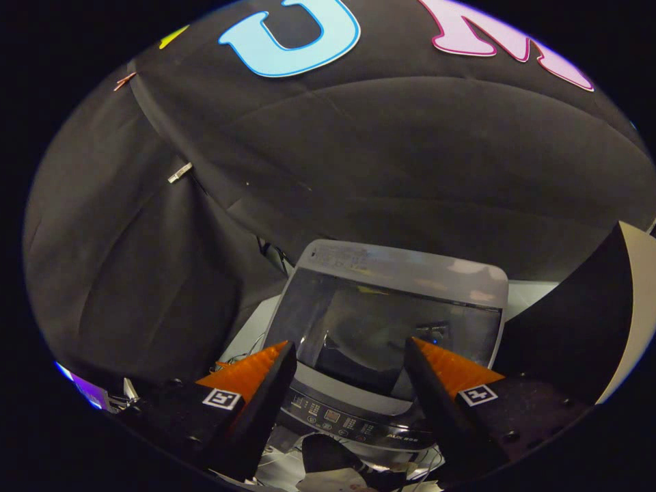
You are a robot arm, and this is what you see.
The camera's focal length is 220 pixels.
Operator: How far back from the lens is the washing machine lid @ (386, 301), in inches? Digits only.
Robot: 11.4
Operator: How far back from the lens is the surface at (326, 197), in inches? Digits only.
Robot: 25.9
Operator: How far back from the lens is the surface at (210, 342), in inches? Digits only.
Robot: 39.4
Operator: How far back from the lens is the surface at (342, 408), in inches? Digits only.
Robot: 8.3
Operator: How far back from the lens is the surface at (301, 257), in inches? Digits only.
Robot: 16.0
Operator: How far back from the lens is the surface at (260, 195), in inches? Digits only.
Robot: 30.4
